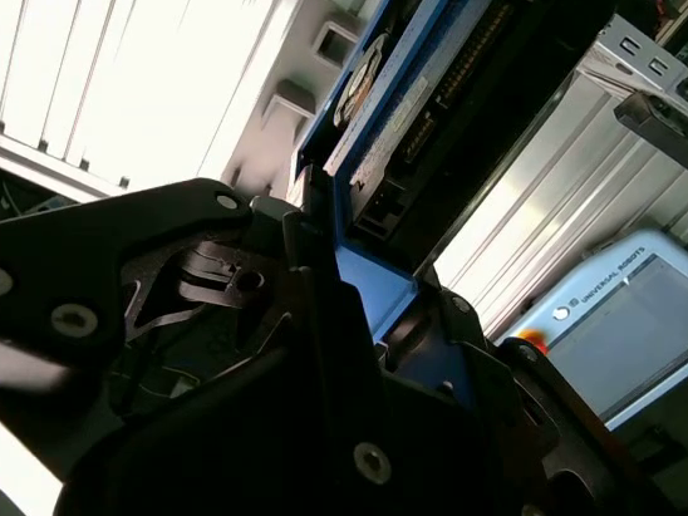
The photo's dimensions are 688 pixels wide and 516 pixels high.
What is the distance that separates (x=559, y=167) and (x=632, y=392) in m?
0.314

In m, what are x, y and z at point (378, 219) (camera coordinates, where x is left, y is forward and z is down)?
(-0.009, 0.130, -0.010)

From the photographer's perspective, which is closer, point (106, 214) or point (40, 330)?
point (40, 330)

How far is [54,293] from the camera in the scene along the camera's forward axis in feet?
0.225

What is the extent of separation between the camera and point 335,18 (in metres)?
0.387

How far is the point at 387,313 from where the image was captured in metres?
0.132

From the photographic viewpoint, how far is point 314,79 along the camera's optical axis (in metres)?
0.432

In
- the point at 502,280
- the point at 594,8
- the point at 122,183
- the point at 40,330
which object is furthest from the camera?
the point at 502,280

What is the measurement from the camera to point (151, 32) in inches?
16.18

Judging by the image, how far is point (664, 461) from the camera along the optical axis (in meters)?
2.075

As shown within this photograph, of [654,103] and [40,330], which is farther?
[654,103]

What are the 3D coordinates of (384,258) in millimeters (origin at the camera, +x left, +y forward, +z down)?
(-10, 130, 0)

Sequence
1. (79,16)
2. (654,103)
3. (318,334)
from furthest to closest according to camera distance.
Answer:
(79,16) > (654,103) > (318,334)

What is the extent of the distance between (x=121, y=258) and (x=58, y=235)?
10mm

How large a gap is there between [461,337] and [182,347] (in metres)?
1.622

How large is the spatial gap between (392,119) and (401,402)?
0.268 feet

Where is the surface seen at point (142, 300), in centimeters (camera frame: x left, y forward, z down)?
(3.8, 9.2, 0.8)

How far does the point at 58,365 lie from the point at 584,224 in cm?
55.5

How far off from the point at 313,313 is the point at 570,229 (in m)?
0.512

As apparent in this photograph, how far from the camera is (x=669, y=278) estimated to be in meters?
0.535

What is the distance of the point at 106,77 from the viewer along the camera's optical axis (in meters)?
0.427

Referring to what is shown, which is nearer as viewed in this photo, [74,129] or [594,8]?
[594,8]

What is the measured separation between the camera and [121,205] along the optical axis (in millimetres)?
91
